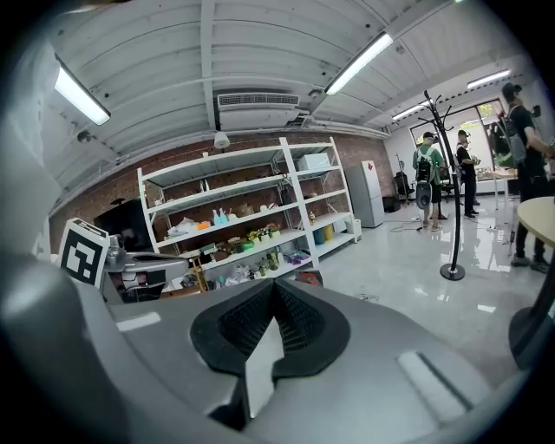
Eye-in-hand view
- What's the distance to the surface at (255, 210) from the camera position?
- From where the picture was taken, the surface at (255, 210) is about 7.3 feet away.
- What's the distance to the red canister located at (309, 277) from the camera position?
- From where the picture was taken, the red canister located at (309, 277) is about 3.2 feet away.
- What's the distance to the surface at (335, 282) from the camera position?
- From where the picture was taken, the surface at (335, 282) is about 4.5 feet away.
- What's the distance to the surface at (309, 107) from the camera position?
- From where the picture was taken, the surface at (309, 107) is about 6.9 feet away.
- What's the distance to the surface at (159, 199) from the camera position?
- From where the picture was taken, the surface at (159, 199) is about 5.4 feet away.
